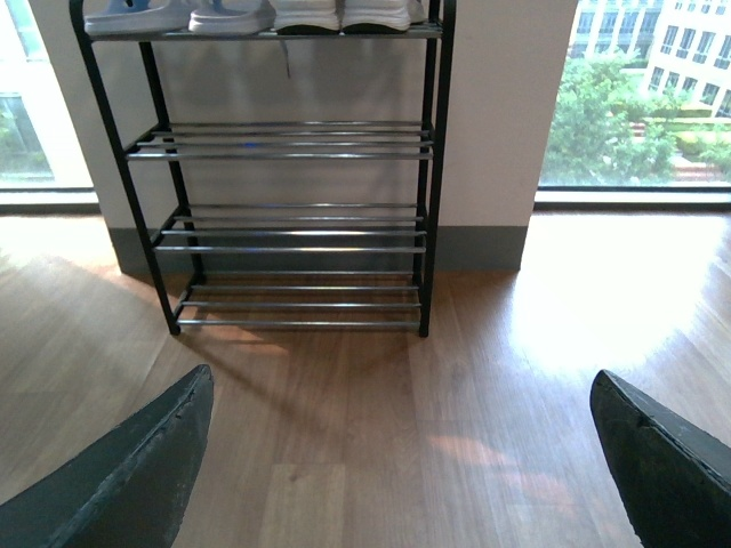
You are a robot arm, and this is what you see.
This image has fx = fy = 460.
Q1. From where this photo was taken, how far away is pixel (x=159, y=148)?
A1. roughly 83.5 cm

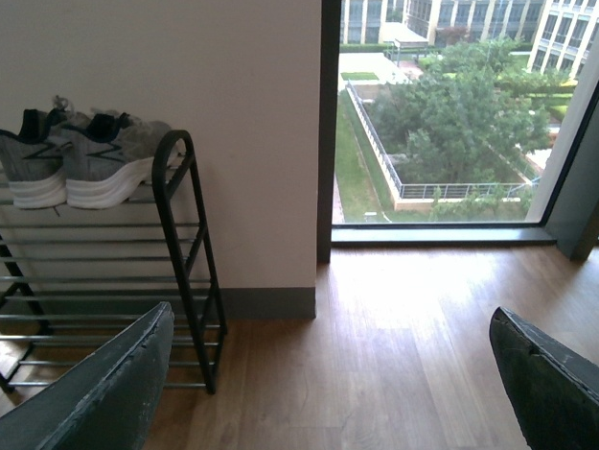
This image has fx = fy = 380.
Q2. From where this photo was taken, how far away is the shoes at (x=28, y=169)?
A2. roughly 53.2 cm

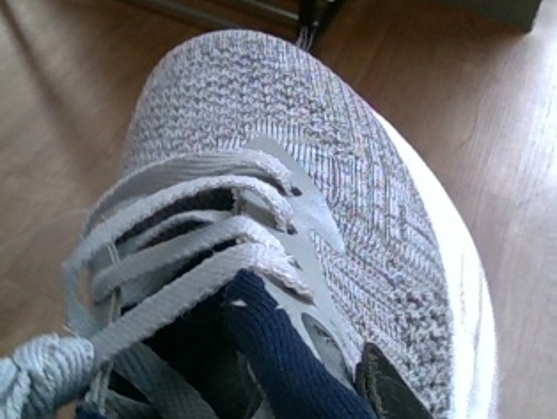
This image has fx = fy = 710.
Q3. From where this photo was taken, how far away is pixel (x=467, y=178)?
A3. roughly 80.0 cm

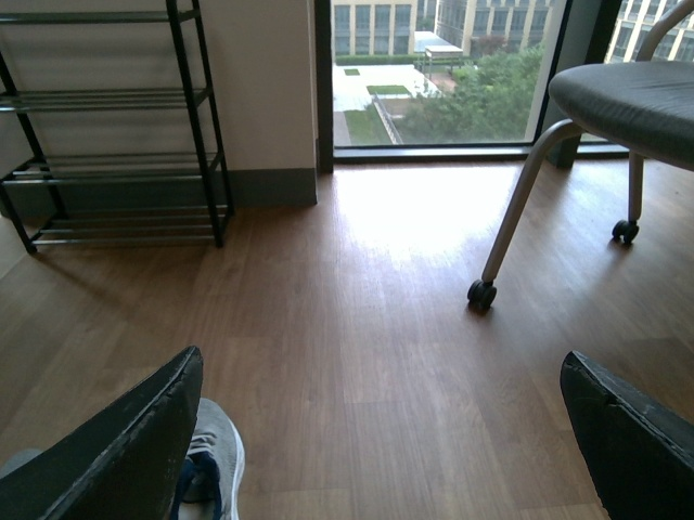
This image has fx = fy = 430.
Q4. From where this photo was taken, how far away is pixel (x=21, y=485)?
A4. roughly 5.9 cm

